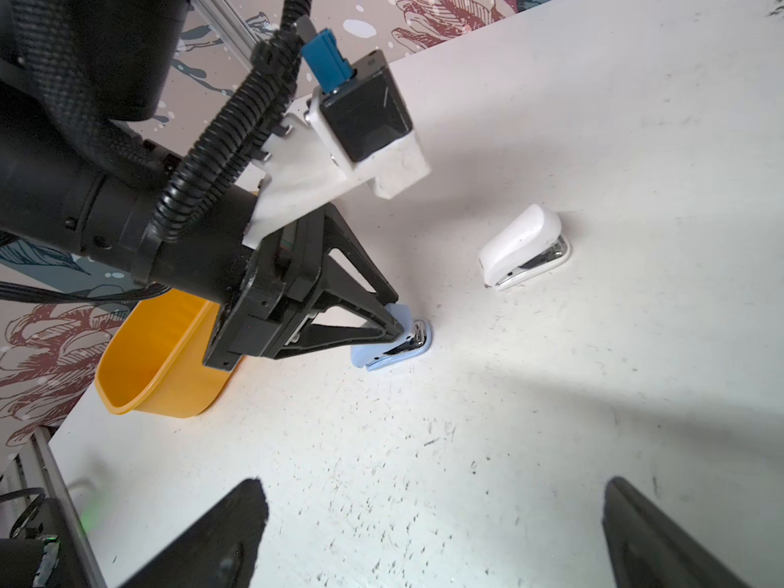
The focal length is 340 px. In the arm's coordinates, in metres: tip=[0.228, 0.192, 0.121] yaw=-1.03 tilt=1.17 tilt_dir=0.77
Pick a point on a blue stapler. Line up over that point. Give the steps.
Blue stapler: at (388, 358)
Spot straight below the gripper: (534, 528)
Gap right in the image: about -0.092 m
Gap up in the image: about 0.109 m
Image right, in the arm's axes = (cos(yaw), sin(yaw)) = (cos(-1.03), sin(-1.03)) = (0.515, -0.857)
Image up, in the arm's axes = (-sin(yaw), cos(yaw)) = (0.857, 0.515)
Move = gap right * image right + gap up * image up = -0.092 * (0.515, -0.857) + 0.109 * (0.857, 0.515) = (0.046, 0.135) m
Target = tip + move = (0.228, 0.192) + (0.046, 0.135) = (0.274, 0.327) m
Distance to move = sqrt(0.046^2 + 0.135^2) = 0.143 m
Lined up already (within 0.02 m)? 0.143 >= 0.02, so no
